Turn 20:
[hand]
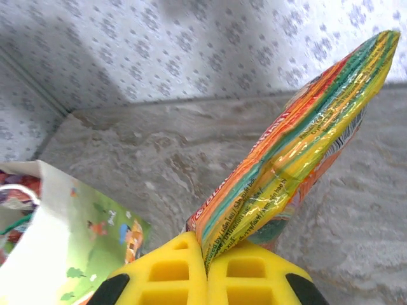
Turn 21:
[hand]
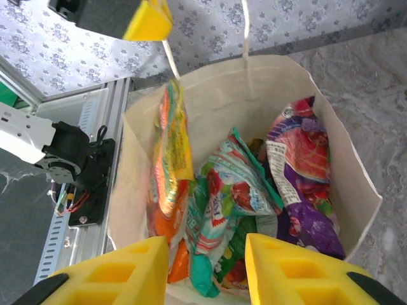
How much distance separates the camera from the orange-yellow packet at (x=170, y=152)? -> 15.8cm
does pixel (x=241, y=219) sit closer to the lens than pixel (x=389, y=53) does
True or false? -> true
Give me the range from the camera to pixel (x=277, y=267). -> 6.6cm
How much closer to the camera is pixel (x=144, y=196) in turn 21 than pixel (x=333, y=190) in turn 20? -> 20.6cm
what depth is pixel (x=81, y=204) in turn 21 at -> 49.0cm
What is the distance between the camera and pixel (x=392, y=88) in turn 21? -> 47.1cm
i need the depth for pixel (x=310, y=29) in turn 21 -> 60.3cm
